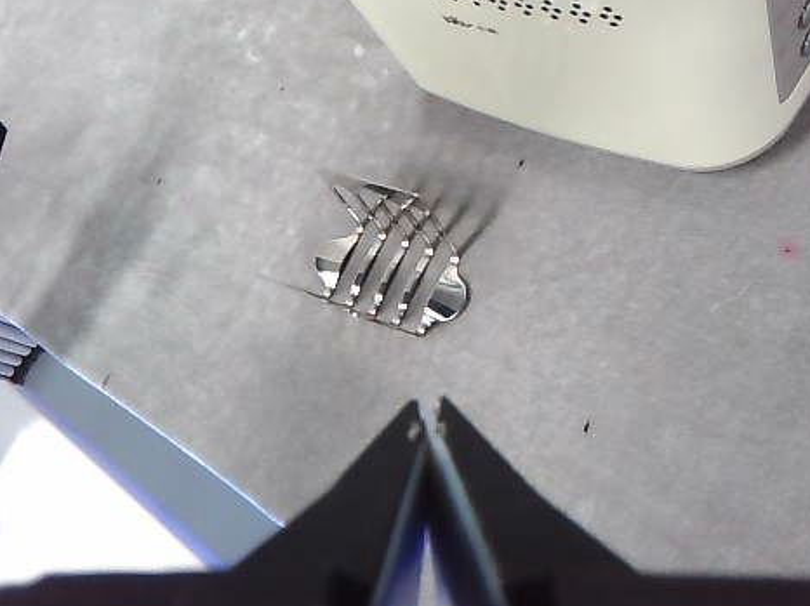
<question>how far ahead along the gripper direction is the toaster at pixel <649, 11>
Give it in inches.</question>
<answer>Approx. 8.2 inches.</answer>
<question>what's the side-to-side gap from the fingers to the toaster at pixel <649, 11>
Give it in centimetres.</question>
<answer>8.2 centimetres right.</answer>
